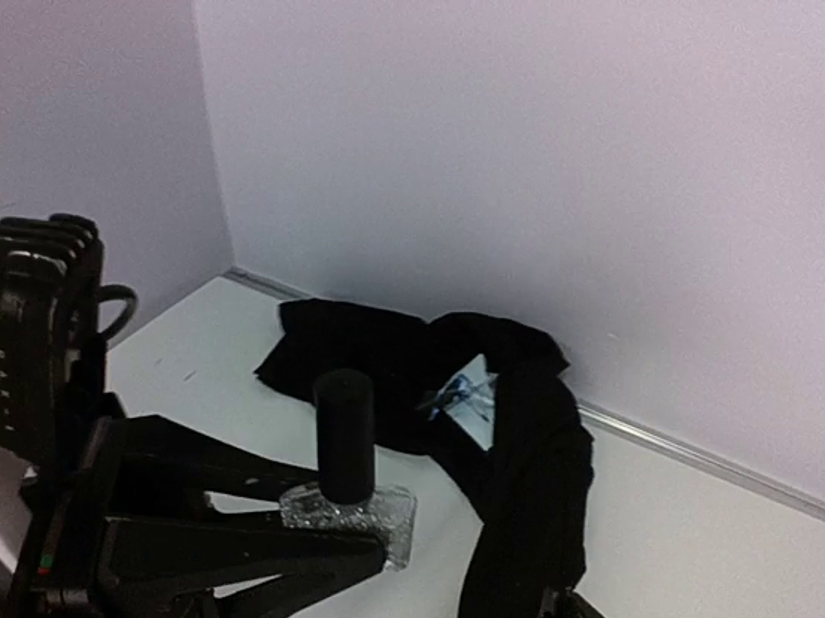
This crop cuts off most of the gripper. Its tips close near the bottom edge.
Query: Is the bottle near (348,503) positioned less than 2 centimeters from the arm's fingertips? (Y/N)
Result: N
